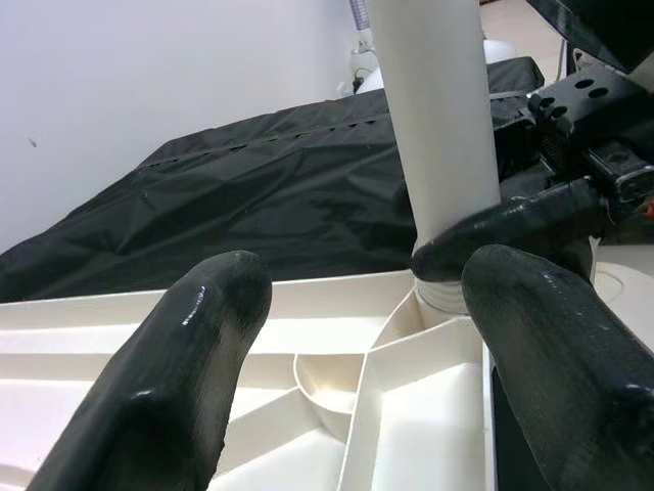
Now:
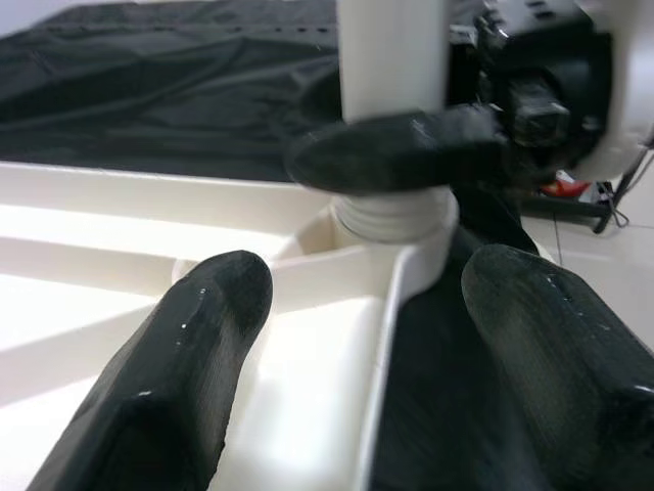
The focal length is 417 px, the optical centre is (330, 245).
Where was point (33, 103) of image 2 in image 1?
[145, 235]
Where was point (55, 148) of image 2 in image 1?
[165, 271]
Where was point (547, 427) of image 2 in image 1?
on the gripper
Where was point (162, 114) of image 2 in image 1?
[244, 228]
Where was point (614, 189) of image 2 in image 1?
out of view
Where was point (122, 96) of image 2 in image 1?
[211, 217]
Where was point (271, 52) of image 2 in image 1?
[328, 155]
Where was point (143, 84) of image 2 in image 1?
[226, 204]
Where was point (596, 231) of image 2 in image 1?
out of view
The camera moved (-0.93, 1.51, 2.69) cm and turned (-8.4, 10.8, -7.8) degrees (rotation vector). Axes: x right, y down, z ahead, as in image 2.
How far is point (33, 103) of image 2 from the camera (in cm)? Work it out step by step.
In image 1: (145, 235)
Lens distortion: small
Corrected for the turn = (145, 235) rotated by (8.4, -10.8, 7.8) degrees = (44, 134)
Disparity in y = 134 - 103 = 31 px
Pixels from centre = 134 - 245 = -111 px
Depth = (focal length * move down - pixels from centre * move ahead) / disparity = (417 * 1.51 - (-111) * 2.69) / 31 = (629.67 - (-298.59)) / 31 = 928.26 / 31 = 29.9 cm
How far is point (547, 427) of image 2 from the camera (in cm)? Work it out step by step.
In image 1: it moves with the camera, so can't triangulate
Depth: about 6.7 cm
